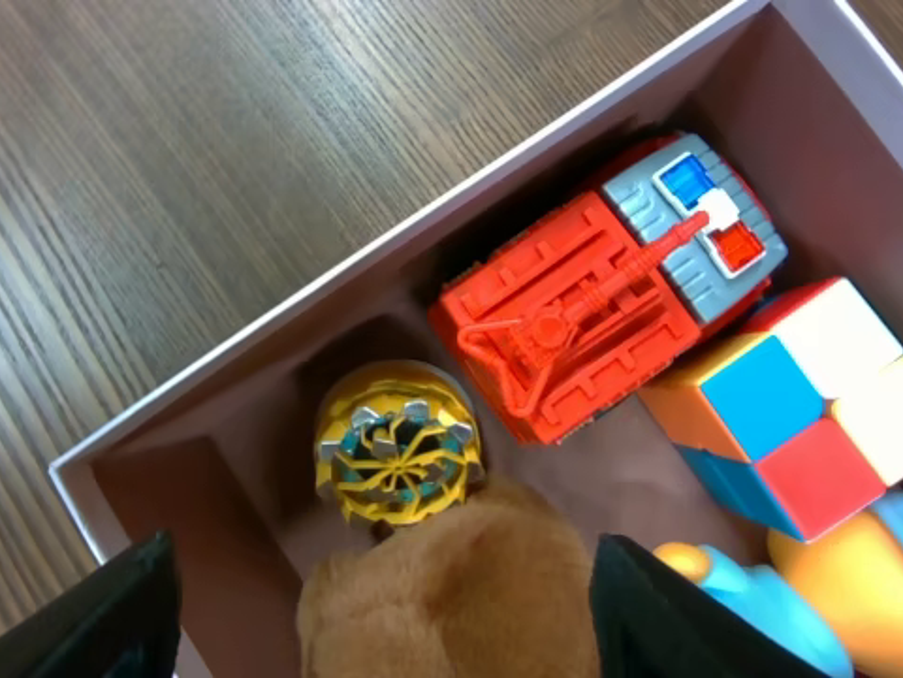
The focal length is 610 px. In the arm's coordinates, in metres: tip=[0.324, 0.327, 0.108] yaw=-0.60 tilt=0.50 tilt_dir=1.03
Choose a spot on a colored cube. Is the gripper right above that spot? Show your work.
Colored cube: pixel (896, 417)
Where the gripper would land: (401, 477)
Error right in the image ≈ 0.126 m
Error up in the image ≈ 0.020 m
Image right, in the arm's axes = (cos(yaw), sin(yaw)) = (cos(-0.60), sin(-0.60)) = (0.825, -0.565)
Image up, in the arm's axes = (-sin(yaw), cos(yaw)) = (0.565, 0.825)
Move = error right × image right + error up × image up = 0.126 × (0.825, -0.565) + 0.020 × (0.565, 0.825) = (0.115, -0.055) m
New position = tip + move = (0.324, 0.327) + (0.115, -0.055) = (0.439, 0.272) m
Distance to move = √(0.115² + (-0.055)²) = 0.127 m
Lined up (within 0.02 m)? 0.127 ≥ 0.02, so no
